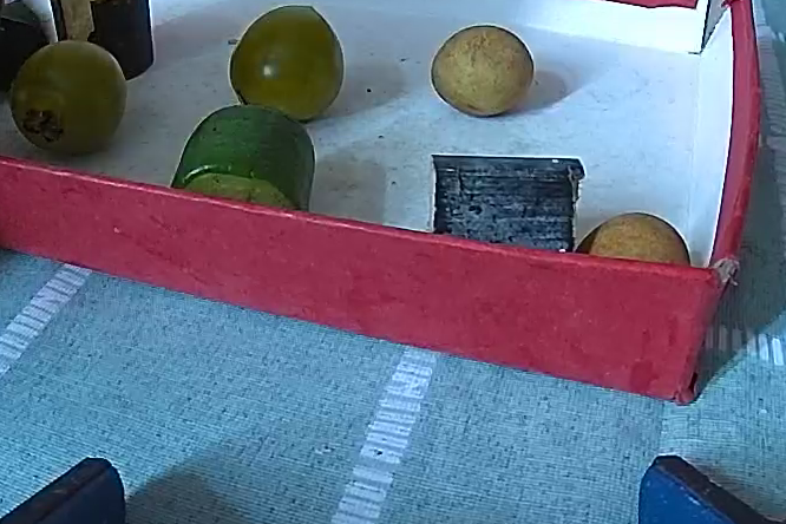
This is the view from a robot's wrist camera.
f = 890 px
Input: Looking through the camera, how would the red tray seen at <617, 323> have to move, left/right, up/down and forward/back, to end up at the round brown fruit seen at <480, 69>?
Output: Left: 1.6 centimeters, up: 6.9 centimeters and forward: 8.9 centimeters.
Input: Considering the gripper fingers open to 1 centimeter, is the round brown fruit seen at <480, 69> narrow enough to fit between them?
Output: Nope.
